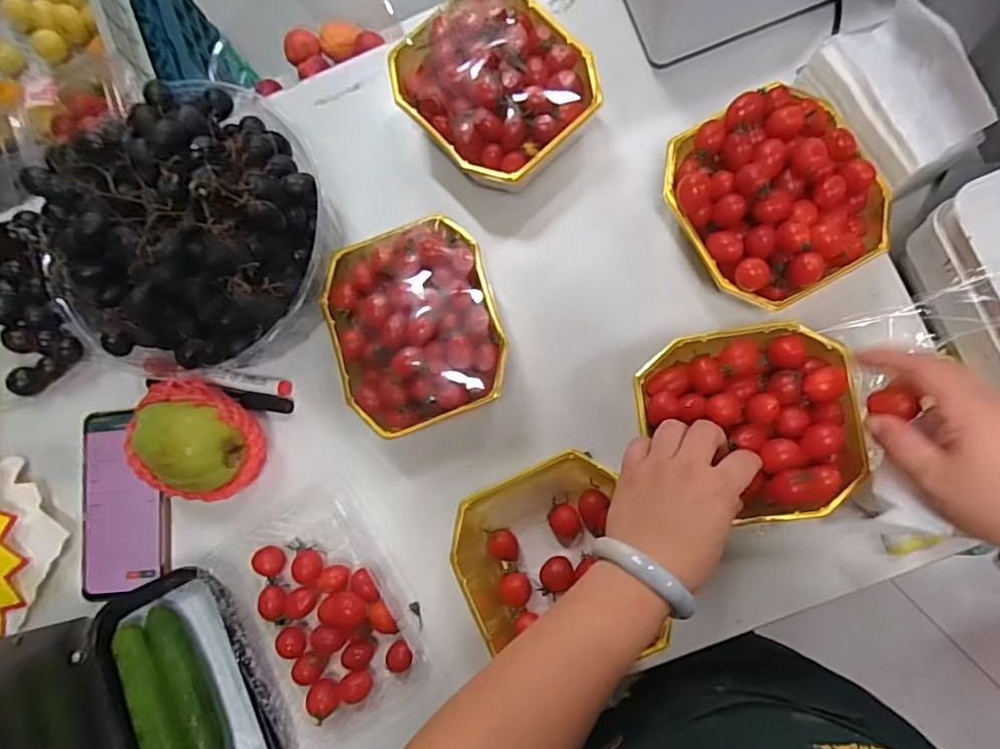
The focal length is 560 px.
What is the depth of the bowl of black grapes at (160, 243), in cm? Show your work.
Edges: (42, 225), (336, 225)
True span ≈ 23.3 cm
Span in the image = 336 − 42 = 294 px
Distance = focal length × true span / span in the image = 560 × 23.3 / 294 = 44.4 cm
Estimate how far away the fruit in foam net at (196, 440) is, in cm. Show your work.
Edges: (124, 441), (267, 441)
True span ≈ 11.5 cm
Span in the image = 267 − 124 = 143 px
Distance = focal length × true span / span in the image = 560 × 11.5 / 143 = 45.0 cm
